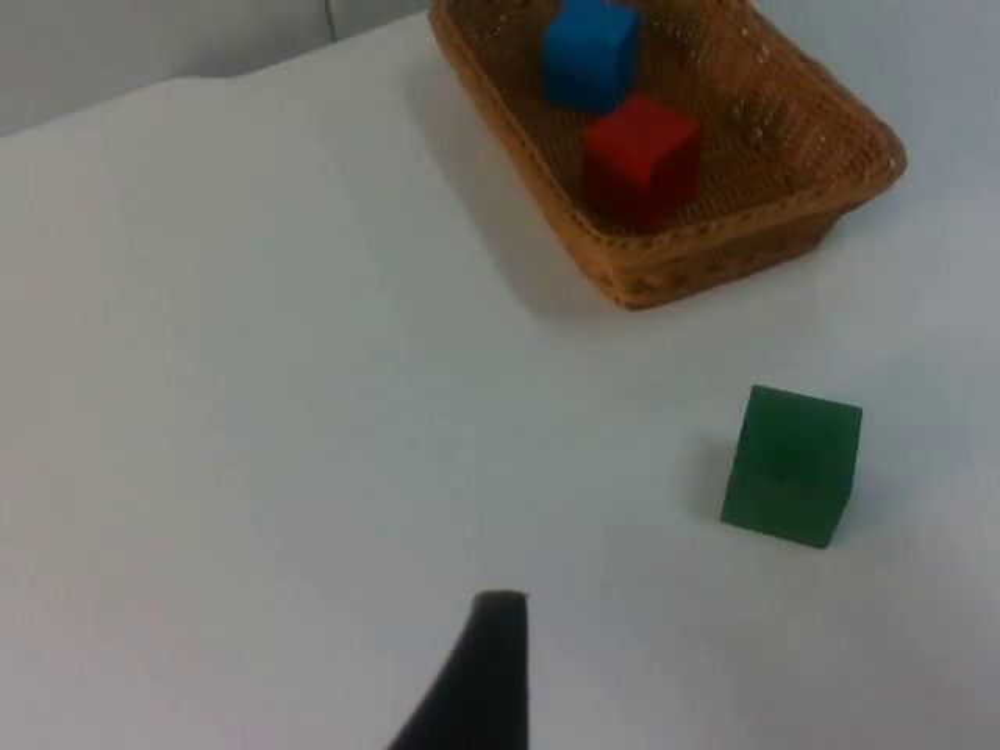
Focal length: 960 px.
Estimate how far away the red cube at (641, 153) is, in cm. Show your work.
True span ~ 7.6 cm
Opposite edges: (633, 225), (649, 96)
Apparent span = sqrt((649 - 633)**2 + (225 - 96)**2) = 130 px
Distance = focal length * true span / apparent span = 960 * 7.6 / 130 = 56.1 cm
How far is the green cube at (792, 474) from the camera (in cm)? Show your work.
True span ~ 6.6 cm
Opposite edges: (778, 537), (811, 397)
Apparent span = sqrt((811 - 778)**2 + (537 - 397)**2) = 144 px
Distance = focal length * true span / apparent span = 960 * 6.6 / 144 = 44.0 cm
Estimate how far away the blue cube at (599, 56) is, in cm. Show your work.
True span ~ 6.4 cm
Opposite edges: (546, 52), (638, 60)
Apparent span = sqrt((638 - 546)**2 + (60 - 52)**2) = 92 px
Distance = focal length * true span / apparent span = 960 * 6.4 / 92 = 66.8 cm
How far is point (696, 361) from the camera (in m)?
0.52
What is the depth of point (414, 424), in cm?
50.2
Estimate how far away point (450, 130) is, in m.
0.66
